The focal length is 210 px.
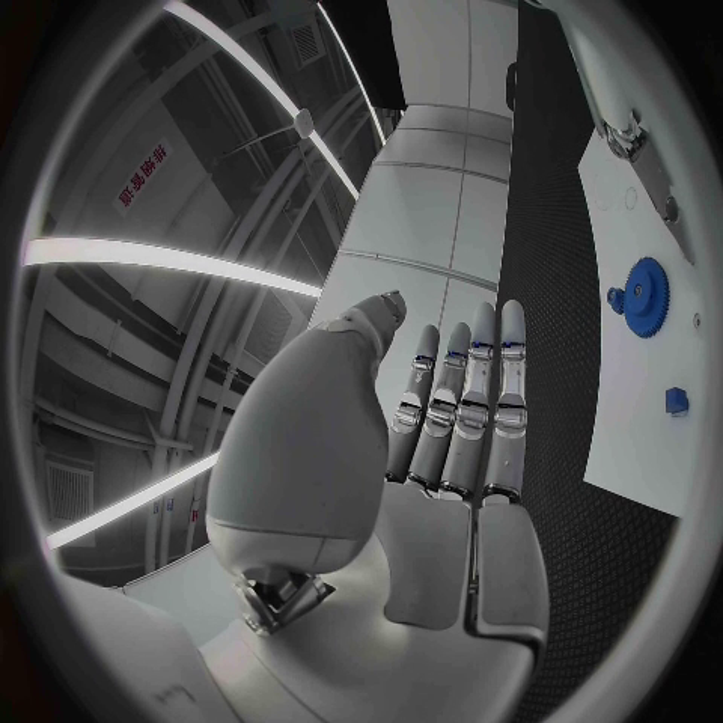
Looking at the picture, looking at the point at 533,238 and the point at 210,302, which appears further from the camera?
the point at 210,302

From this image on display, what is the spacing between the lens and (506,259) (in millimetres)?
495

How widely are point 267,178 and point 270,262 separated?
1077 mm

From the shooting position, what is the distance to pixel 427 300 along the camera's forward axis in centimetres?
122.8

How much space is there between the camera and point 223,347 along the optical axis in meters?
2.193

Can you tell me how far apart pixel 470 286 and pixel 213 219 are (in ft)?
8.597

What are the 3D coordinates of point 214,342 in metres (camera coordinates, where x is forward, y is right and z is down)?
(1.889, -1.637, -0.194)

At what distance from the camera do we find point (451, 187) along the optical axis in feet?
4.378

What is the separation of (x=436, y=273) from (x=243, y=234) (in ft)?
6.750

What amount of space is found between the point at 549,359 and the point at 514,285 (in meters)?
0.244

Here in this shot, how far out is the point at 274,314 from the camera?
9.008ft

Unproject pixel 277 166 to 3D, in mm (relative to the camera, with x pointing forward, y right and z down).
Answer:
(2269, -1241, -2270)

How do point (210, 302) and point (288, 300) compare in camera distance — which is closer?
point (210, 302)

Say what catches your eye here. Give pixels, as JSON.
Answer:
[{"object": "board", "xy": [639, 198]}, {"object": "gear", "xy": [643, 288]}]

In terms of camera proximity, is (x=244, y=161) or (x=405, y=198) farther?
(x=244, y=161)

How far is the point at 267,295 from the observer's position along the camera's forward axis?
101.08 inches

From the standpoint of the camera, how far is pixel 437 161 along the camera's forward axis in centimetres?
143.7

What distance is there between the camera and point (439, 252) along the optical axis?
1.266m
